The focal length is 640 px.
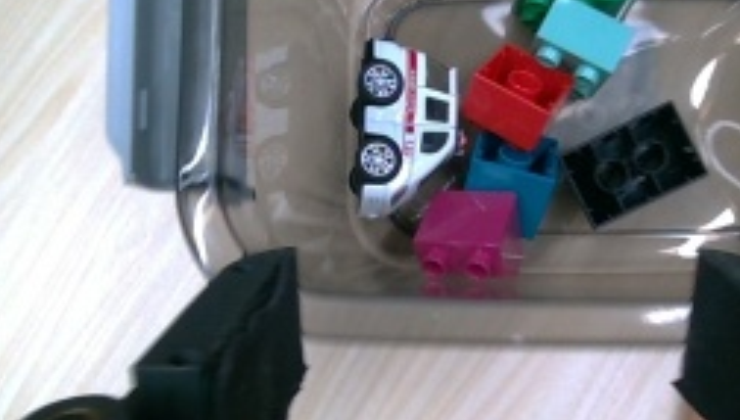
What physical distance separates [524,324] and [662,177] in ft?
0.44

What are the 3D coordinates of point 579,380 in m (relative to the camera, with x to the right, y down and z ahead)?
(0.088, 0.071, 0.253)

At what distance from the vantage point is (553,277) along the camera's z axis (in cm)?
25.9

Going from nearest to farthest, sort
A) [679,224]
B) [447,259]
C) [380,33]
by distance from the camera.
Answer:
[447,259]
[679,224]
[380,33]

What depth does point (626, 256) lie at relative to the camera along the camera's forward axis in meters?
0.26

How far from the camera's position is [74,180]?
293 mm

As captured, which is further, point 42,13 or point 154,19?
point 42,13

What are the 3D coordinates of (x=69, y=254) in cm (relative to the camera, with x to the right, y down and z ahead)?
(-12.9, 2.0, 29.0)

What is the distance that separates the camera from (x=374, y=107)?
230 mm

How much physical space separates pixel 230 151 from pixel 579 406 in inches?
7.10

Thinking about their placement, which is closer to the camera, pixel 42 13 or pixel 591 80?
pixel 591 80

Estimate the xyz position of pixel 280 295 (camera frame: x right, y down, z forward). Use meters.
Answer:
(-0.012, 0.012, 0.092)

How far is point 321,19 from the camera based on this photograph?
0.775ft

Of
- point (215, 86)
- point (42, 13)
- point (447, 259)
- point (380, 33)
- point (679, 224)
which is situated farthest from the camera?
point (42, 13)

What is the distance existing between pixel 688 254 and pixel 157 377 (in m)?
0.24

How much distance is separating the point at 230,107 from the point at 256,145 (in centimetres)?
1.7

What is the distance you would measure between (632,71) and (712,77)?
0.03m

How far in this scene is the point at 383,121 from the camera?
0.23m

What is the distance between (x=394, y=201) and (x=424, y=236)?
0.055 ft

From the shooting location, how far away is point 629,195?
240 mm

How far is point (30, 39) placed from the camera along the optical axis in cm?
30.3

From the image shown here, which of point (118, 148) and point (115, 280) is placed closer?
point (118, 148)

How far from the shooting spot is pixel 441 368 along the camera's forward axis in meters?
0.26
